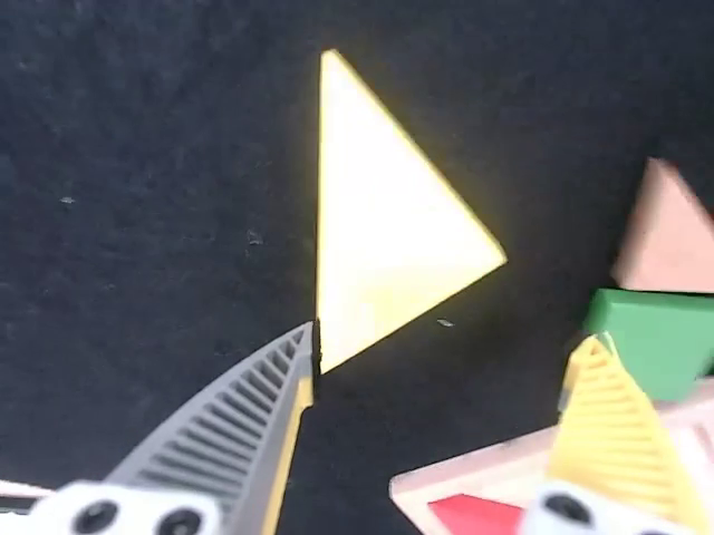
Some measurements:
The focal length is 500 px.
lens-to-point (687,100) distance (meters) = 0.126
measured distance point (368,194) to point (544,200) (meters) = 0.049
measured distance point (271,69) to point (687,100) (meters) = 0.104
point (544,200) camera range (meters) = 0.141
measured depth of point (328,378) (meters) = 0.179
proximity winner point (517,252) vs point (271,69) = point (271,69)
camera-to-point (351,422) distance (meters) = 0.190
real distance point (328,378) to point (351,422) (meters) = 0.024
